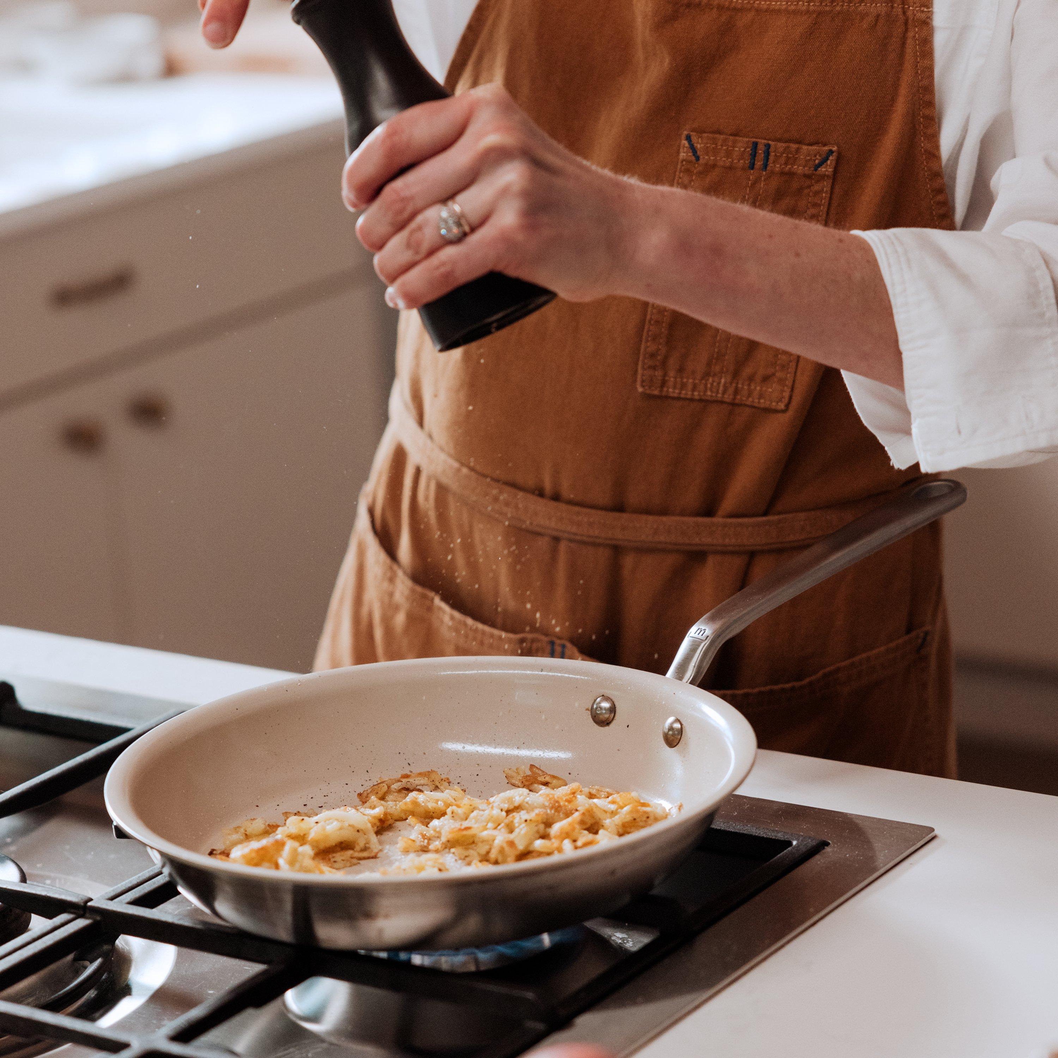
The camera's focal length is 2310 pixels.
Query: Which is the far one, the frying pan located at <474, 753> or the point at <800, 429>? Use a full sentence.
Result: Of the two, the frying pan located at <474, 753> and the point at <800, 429>, the farther is the point at <800, 429>.
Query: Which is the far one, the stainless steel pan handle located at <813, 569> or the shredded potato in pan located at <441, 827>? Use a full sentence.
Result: Of the two, the stainless steel pan handle located at <813, 569> and the shredded potato in pan located at <441, 827>, the farther is the stainless steel pan handle.
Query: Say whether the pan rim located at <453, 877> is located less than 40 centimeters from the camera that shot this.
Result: No
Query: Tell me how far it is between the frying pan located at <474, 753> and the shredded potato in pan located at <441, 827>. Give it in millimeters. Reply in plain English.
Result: Straight-line distance, the frying pan located at <474, 753> to the shredded potato in pan located at <441, 827>: 87 millimeters.
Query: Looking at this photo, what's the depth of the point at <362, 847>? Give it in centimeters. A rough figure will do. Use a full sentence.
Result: Relative to the camera, the point at <362, 847> sits at a depth of 92 centimeters.
